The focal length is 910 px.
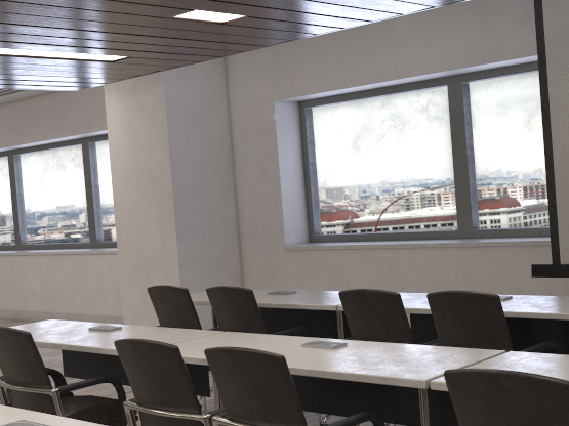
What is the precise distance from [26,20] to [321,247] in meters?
4.47

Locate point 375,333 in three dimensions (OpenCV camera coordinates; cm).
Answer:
(46, 62, 471)

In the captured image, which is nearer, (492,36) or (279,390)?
(279,390)

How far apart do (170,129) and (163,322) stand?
3.25 metres

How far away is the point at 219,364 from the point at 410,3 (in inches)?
111

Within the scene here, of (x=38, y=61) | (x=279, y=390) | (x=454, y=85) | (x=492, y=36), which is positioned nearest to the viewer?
(x=279, y=390)

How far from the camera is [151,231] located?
8863mm

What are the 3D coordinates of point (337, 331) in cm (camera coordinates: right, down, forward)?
(34, 77, 598)

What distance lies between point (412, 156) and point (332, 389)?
15.0 ft

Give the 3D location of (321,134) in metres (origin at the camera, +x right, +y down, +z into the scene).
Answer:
(0.36, -0.78, 9.06)

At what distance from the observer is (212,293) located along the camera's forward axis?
539 cm

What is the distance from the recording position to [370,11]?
537 cm

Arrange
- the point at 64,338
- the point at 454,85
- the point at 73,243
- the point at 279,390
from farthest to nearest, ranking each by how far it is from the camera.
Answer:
the point at 73,243 > the point at 454,85 > the point at 64,338 > the point at 279,390

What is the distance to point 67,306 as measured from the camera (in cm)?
1134

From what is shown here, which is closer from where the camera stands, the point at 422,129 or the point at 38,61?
the point at 38,61

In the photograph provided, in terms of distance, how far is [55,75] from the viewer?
6.70m

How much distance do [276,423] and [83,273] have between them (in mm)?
8261

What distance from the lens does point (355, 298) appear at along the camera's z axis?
15.4 ft

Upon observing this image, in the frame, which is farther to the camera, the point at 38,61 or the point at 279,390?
the point at 38,61

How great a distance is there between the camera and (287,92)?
875 centimetres

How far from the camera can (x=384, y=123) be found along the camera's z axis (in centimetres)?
857

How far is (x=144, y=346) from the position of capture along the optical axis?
3477 mm

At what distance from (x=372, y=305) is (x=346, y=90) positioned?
4.17m
